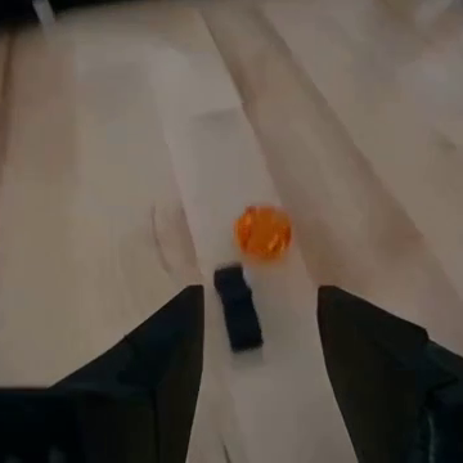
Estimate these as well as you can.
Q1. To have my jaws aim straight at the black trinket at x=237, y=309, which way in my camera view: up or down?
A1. Down

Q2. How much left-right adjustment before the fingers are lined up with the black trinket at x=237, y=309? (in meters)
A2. Left: 0.009 meters

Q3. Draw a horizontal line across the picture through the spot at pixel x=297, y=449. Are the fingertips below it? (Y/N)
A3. N

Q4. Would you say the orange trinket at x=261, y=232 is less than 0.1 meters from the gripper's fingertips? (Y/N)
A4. Y

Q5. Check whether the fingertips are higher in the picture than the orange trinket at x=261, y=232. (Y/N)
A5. N

